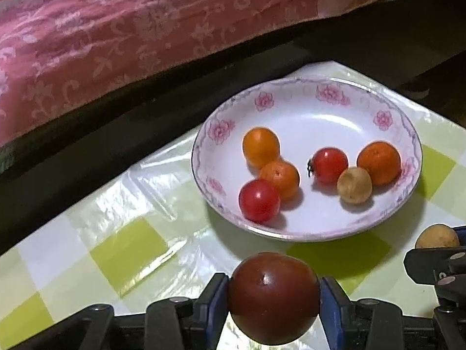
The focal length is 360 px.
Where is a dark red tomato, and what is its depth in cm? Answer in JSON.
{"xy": [274, 299], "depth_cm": 13.5}
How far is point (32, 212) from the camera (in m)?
0.29
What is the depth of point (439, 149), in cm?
31.4
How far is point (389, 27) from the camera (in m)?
0.47
